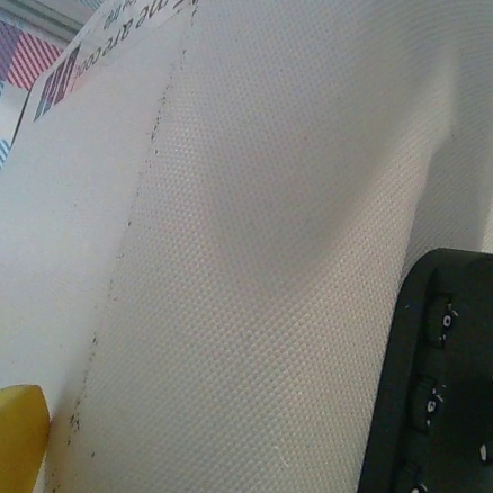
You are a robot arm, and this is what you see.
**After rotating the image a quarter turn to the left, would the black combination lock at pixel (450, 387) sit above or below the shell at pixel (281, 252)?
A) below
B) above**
B

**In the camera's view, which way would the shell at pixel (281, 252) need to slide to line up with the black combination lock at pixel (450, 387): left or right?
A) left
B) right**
B

